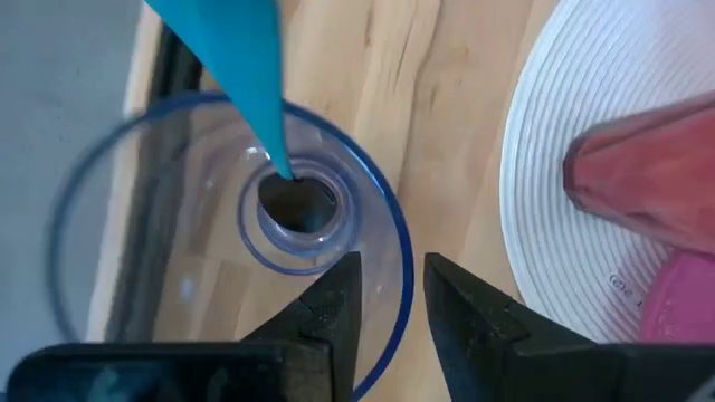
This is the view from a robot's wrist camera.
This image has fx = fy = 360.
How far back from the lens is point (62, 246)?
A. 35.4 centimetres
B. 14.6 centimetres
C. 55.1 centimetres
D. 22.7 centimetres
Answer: D
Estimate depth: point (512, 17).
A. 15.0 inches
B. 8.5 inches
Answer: B
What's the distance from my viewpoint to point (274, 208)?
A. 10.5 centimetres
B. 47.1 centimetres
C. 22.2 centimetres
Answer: C
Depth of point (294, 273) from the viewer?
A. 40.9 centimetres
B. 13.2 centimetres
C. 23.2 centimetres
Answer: C
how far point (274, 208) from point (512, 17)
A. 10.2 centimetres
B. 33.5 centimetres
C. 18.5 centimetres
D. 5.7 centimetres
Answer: C
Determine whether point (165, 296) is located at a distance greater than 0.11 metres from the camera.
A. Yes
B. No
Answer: A
